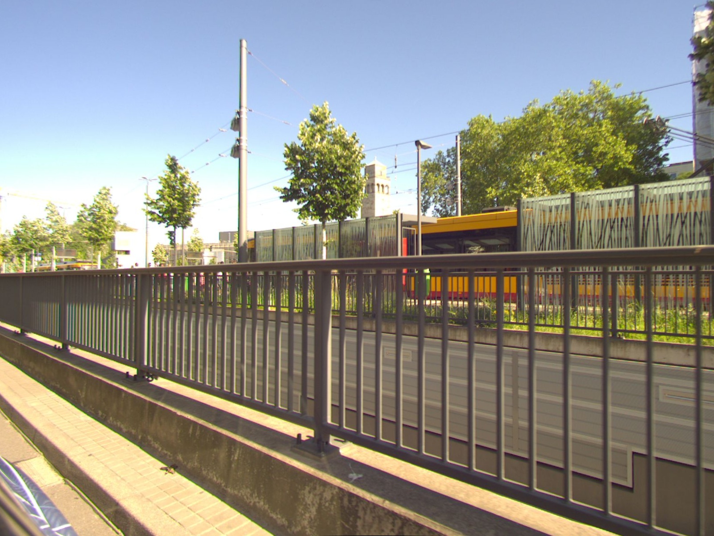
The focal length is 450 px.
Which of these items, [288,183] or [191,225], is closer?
[288,183]

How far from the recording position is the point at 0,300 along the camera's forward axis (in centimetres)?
890

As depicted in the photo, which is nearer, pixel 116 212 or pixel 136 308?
pixel 136 308

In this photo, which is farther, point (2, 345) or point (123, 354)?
point (123, 354)

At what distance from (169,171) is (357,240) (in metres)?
10.8

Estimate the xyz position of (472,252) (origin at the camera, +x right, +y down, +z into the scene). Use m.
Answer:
(0.43, -0.06, 1.63)

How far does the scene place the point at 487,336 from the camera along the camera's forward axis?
777cm

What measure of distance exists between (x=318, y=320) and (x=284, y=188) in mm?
4280

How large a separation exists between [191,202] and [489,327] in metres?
15.7

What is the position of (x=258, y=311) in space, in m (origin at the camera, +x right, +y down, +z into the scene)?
(-2.78, 1.20, 12.77)

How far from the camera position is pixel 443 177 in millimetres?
63006

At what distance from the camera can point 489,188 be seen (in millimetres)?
39126

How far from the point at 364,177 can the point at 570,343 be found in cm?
778

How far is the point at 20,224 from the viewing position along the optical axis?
40.4 metres

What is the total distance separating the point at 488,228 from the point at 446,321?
680 centimetres

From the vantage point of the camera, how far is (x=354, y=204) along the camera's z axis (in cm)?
1280

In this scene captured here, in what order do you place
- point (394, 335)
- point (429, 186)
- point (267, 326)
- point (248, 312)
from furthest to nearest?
point (429, 186) > point (248, 312) > point (267, 326) > point (394, 335)

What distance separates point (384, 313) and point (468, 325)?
212cm

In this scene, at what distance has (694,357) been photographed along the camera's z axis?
5674 millimetres

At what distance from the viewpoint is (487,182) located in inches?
1701

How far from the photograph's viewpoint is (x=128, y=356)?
19.2m

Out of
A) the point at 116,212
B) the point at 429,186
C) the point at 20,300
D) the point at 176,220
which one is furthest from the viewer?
the point at 429,186

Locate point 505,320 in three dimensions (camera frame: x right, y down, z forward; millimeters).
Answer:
(2715, 931, 7999)
